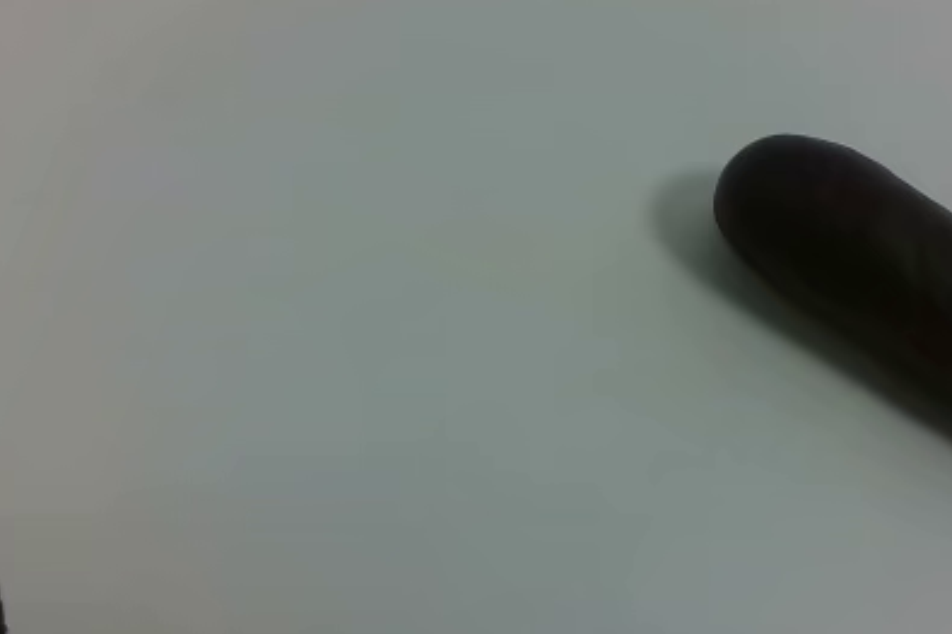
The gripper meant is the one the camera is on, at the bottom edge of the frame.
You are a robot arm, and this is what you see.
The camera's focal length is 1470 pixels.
The depth of the eggplant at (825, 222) is 39.3 centimetres.
To line up with the eggplant, the gripper must shift right.
